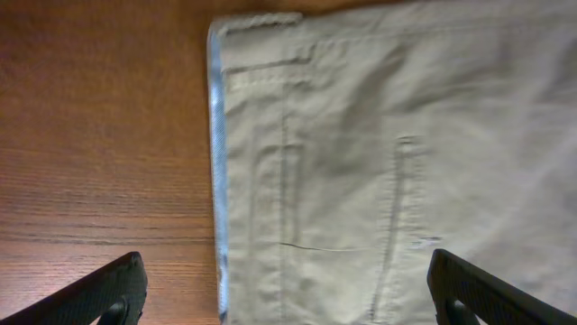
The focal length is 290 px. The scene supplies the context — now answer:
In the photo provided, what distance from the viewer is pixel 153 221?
0.204 meters

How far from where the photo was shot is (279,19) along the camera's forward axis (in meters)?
0.193

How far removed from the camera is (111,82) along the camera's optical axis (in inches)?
7.31

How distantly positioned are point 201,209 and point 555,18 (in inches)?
11.83

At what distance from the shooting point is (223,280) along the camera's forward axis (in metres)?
0.218

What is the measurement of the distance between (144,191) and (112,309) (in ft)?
0.432

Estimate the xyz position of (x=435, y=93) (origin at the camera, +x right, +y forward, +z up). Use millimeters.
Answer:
(109, 217, 52)

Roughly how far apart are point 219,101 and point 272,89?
0.121 ft

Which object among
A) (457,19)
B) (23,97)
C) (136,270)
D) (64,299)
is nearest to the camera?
(64,299)

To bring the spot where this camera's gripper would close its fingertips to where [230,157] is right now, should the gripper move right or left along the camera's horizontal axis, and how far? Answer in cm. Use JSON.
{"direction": "left", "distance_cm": 4.0}

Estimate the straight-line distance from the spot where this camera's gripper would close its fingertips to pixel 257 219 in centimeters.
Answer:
12.1

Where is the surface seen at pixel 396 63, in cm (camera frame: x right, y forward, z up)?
(7.7, 20.9, 7.2)

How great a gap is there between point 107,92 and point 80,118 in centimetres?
2.4

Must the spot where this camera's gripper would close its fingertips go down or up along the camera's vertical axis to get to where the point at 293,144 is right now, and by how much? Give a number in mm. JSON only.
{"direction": "up", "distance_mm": 47}

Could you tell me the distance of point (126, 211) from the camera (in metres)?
0.200

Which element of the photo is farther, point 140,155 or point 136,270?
point 140,155

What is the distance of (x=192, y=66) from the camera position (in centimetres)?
19.1

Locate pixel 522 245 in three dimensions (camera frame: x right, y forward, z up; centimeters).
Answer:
(20.1, 25.0, -7.0)

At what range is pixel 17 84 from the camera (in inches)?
7.03

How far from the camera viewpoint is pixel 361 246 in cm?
22.9

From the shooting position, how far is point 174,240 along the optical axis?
208 mm

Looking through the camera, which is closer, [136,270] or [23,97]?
[136,270]

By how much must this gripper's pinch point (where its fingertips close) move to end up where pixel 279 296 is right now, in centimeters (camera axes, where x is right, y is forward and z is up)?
(-0.7, 13.1, -6.9)

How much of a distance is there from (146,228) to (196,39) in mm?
133

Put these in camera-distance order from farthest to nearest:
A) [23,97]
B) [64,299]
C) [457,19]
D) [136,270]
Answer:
1. [457,19]
2. [23,97]
3. [136,270]
4. [64,299]

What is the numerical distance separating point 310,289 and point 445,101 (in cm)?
17.7
